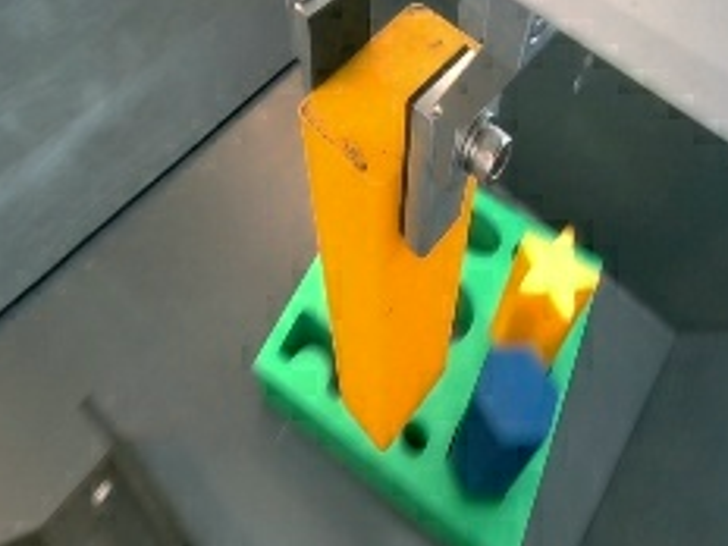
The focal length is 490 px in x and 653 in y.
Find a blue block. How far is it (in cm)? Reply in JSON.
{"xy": [513, 406], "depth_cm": 28.5}
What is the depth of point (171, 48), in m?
0.550
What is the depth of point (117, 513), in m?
0.395
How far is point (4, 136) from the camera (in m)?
0.473
